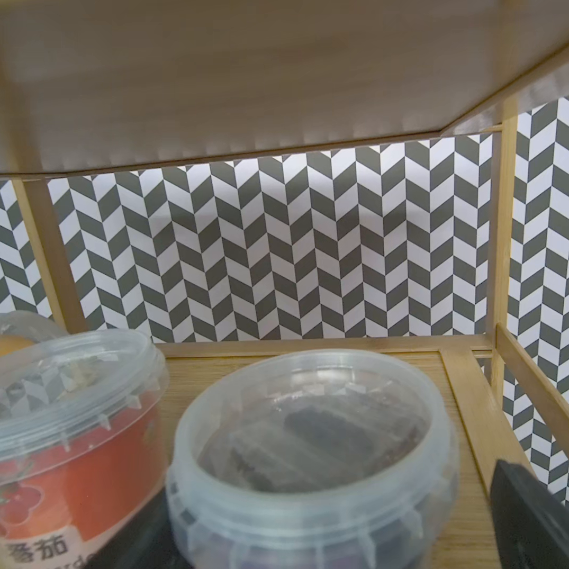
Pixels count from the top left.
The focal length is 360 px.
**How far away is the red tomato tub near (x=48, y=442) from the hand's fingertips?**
0.080 meters.

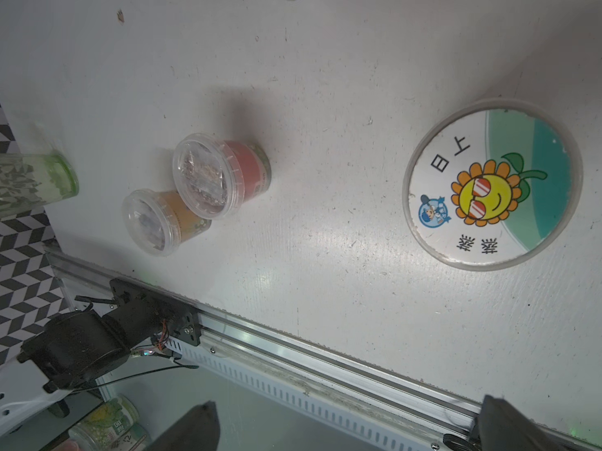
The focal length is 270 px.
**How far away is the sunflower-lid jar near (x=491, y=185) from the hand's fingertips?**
0.125 meters.

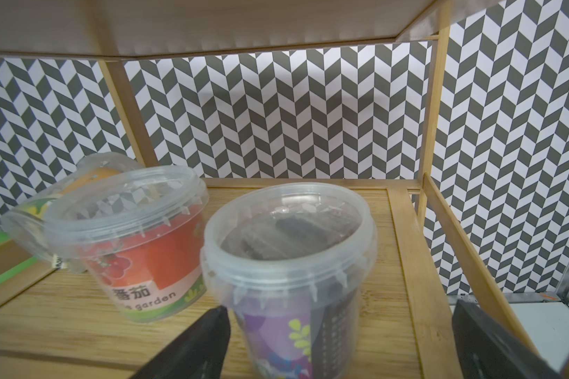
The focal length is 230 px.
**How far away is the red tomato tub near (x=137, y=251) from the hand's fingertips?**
0.096 meters.

